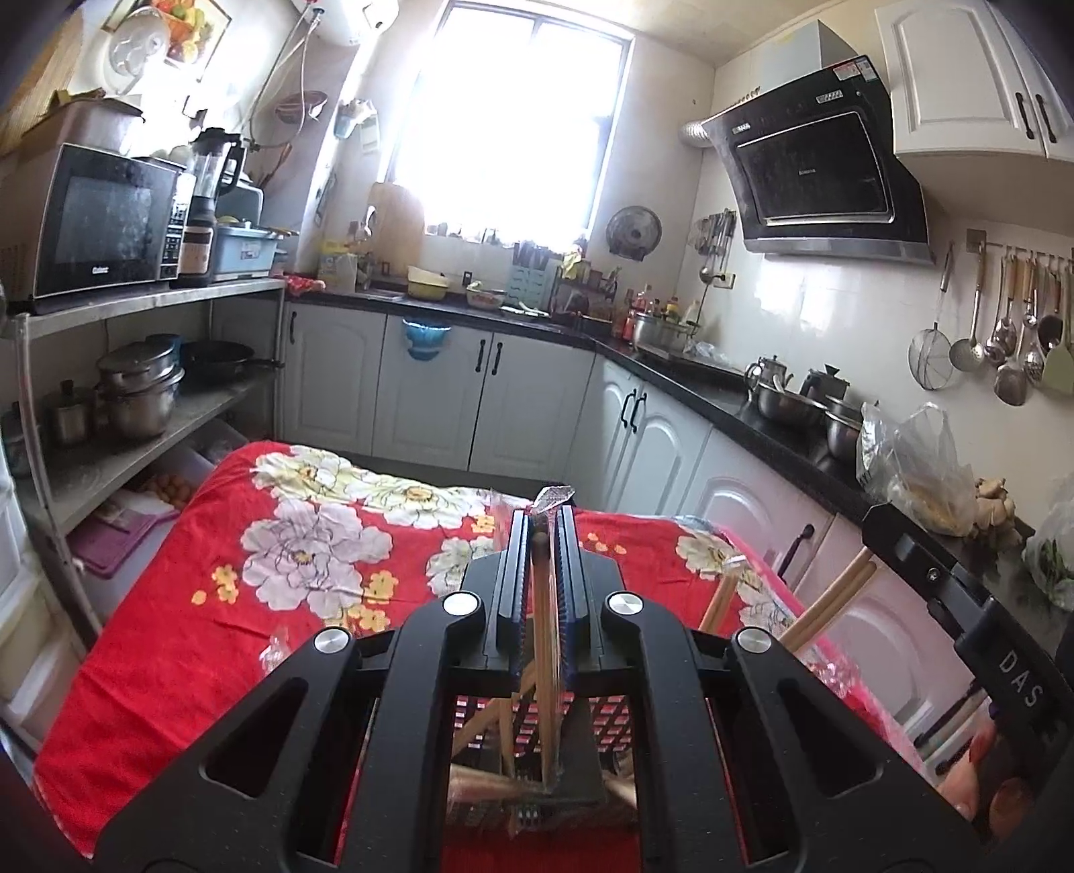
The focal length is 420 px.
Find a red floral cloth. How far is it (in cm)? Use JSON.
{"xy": [235, 606], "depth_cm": 27.1}
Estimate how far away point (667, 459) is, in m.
1.021
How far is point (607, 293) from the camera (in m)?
1.947
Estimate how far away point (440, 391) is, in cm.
154.8
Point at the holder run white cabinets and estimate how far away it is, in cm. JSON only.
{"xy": [435, 389], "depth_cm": 154.2}
